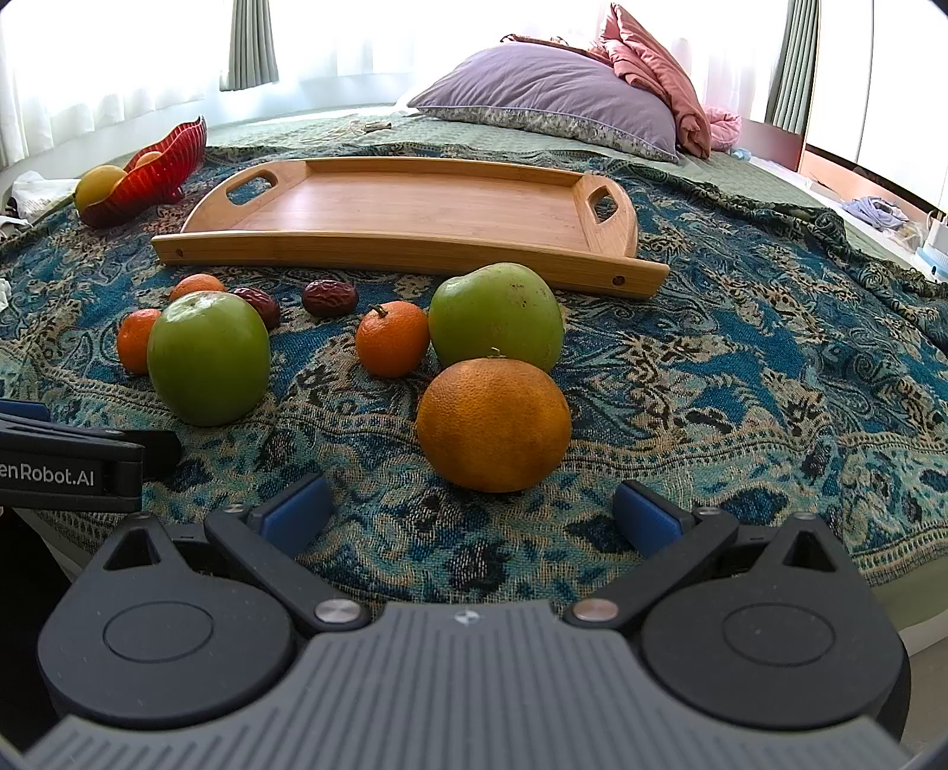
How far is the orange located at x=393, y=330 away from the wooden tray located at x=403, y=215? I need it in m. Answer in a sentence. The wooden tray located at x=403, y=215 lies at a distance from the orange located at x=393, y=330 of about 0.192 m.
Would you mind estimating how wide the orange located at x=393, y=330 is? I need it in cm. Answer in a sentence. The true width of the orange located at x=393, y=330 is 3.1 cm.
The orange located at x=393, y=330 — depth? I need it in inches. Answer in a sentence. Along the camera's viewing axis, the orange located at x=393, y=330 is 7.1 in out.
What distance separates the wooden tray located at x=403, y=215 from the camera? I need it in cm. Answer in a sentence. Seen from the camera, the wooden tray located at x=403, y=215 lies at a depth of 33.5 cm.
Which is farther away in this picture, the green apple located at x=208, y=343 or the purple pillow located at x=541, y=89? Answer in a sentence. Of the green apple located at x=208, y=343 and the purple pillow located at x=541, y=89, the camera is farther from the purple pillow.
